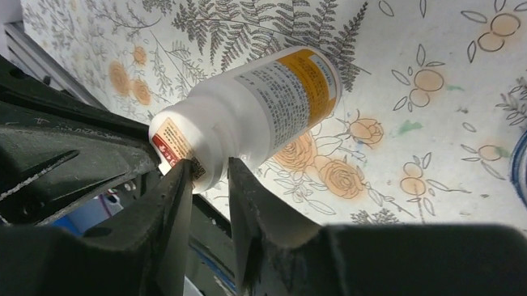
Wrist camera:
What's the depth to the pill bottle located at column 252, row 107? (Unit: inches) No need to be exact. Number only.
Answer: 6
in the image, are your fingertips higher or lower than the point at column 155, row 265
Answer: higher
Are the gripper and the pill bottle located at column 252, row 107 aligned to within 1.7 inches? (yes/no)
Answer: yes
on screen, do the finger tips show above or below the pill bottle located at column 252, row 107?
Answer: below
